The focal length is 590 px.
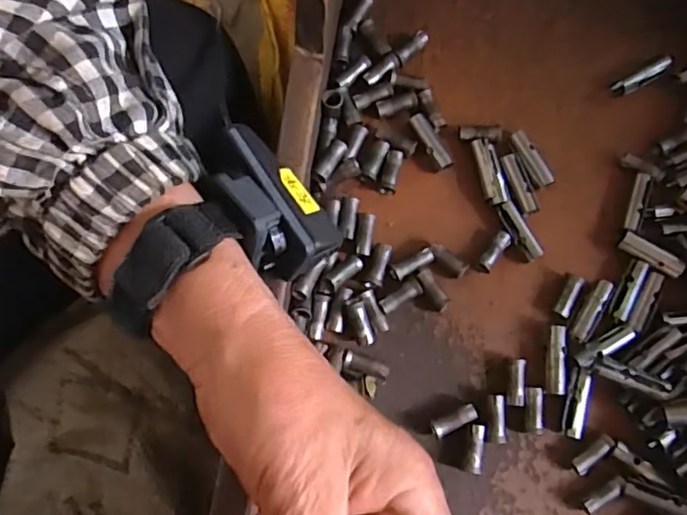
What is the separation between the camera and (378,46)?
0.363m

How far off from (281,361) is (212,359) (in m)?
0.028

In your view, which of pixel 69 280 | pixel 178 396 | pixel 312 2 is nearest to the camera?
pixel 69 280

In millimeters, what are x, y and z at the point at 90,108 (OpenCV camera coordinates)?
(-98, -58, 229)

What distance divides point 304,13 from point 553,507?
11.28 inches

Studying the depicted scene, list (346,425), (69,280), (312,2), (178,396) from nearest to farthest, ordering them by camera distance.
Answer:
(346,425) < (69,280) < (312,2) < (178,396)

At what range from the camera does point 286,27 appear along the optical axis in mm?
380

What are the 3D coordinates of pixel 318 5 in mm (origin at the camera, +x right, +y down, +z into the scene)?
(-12, -124, 288)

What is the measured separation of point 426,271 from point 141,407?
171 millimetres

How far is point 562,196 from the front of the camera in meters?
0.352

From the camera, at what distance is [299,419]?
7.85 inches

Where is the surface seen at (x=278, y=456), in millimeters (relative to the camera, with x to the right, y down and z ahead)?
(-22, 66, 195)

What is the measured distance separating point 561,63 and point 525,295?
151mm

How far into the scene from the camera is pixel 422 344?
328mm

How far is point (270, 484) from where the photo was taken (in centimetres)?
19.4

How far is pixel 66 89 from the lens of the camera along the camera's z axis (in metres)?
0.225

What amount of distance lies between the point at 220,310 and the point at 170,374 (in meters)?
0.121

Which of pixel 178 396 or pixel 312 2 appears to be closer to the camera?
pixel 312 2

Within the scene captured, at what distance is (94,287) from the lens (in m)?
0.246

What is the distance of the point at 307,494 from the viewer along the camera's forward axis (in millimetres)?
193

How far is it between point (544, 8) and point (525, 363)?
0.751 ft

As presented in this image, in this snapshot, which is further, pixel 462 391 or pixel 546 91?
pixel 546 91
